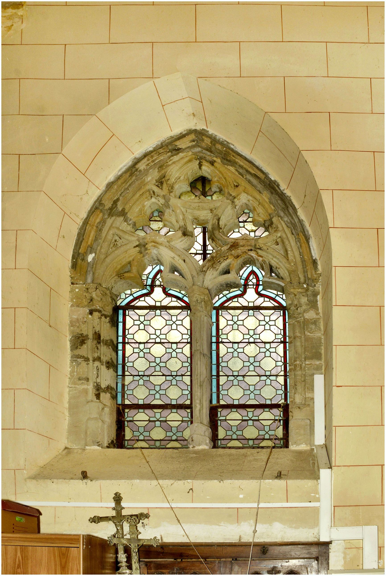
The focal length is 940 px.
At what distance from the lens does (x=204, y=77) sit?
6.02 metres

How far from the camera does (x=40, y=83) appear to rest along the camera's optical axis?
6121 millimetres

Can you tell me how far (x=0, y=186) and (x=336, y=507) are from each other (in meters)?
2.86

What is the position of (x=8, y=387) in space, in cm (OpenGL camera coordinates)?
(-111, -60, -563)

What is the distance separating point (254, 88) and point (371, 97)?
2.45ft

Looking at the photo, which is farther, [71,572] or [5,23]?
[5,23]

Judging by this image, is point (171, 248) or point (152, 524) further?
point (171, 248)

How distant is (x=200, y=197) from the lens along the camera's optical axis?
6645 mm

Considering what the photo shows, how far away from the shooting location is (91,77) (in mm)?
6098

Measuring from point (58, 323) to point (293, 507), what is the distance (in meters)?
1.90

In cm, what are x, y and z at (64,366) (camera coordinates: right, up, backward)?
(-83, -51, -605)

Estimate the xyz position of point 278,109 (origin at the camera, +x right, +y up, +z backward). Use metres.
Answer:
(0.54, 1.14, -5.95)

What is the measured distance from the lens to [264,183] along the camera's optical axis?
643 cm

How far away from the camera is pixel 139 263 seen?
649 centimetres

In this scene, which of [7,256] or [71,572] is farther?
[7,256]

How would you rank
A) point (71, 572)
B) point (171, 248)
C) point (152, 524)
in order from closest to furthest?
point (71, 572), point (152, 524), point (171, 248)

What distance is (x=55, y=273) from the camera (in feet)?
20.1

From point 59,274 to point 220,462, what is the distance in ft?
5.35

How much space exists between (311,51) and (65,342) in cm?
247

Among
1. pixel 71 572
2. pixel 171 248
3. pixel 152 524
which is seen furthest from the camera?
pixel 171 248

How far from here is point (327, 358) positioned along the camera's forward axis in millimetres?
5770

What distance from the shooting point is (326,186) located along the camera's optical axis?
5.77 metres

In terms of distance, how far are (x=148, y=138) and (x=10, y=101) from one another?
0.95 m
